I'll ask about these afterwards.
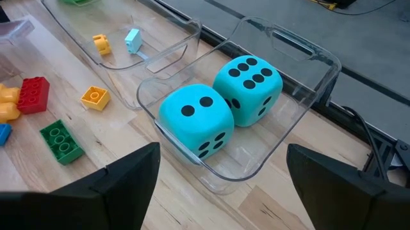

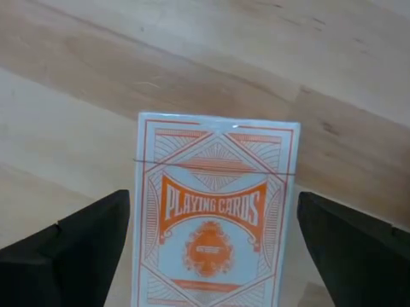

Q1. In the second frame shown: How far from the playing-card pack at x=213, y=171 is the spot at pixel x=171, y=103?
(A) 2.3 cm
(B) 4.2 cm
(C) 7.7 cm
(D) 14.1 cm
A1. (B) 4.2 cm

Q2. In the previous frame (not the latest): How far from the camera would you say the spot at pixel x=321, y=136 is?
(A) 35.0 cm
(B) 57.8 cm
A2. (A) 35.0 cm

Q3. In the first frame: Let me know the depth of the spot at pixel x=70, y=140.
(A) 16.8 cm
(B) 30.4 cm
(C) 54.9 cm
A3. (B) 30.4 cm

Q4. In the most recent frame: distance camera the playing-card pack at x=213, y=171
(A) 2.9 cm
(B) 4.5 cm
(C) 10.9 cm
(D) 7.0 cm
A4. (C) 10.9 cm

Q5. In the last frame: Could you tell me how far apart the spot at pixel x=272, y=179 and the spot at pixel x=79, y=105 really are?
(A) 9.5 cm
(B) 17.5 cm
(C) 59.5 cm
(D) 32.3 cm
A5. (A) 9.5 cm

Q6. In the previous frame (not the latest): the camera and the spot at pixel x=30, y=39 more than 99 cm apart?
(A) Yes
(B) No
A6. (B) No

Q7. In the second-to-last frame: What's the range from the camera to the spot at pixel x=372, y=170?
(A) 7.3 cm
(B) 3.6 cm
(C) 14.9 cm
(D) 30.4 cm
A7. (D) 30.4 cm

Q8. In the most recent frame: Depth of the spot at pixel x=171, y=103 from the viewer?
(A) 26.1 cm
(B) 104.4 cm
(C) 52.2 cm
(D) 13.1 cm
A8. (D) 13.1 cm

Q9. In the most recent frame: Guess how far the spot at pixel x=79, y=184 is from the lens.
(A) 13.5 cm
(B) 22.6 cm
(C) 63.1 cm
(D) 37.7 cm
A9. (A) 13.5 cm

